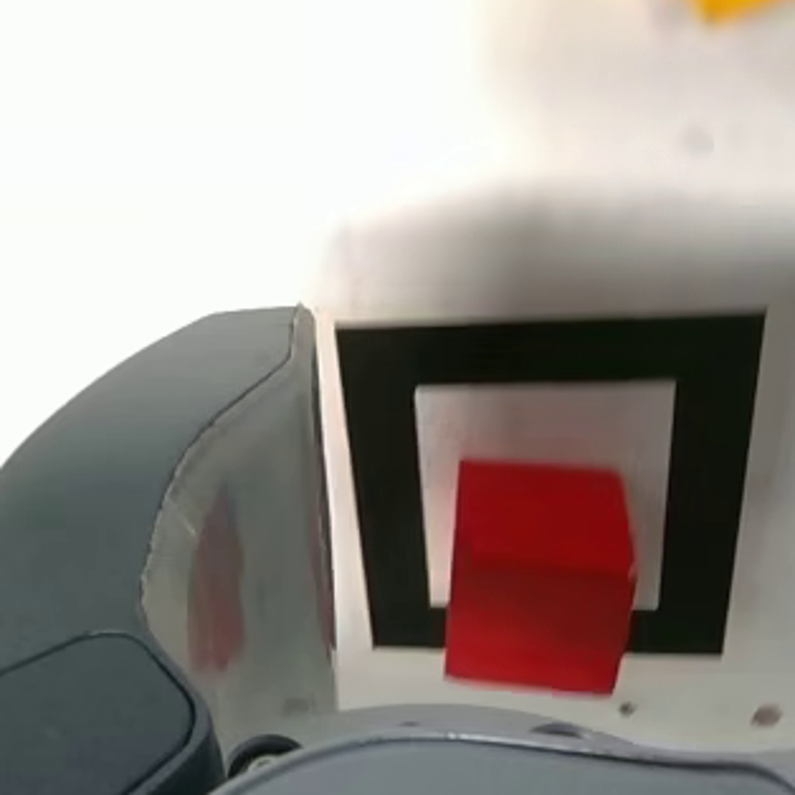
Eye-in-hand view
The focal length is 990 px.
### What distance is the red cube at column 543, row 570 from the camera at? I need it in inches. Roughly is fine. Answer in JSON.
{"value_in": 9}

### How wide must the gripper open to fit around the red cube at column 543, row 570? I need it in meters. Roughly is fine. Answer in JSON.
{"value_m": 0.04}

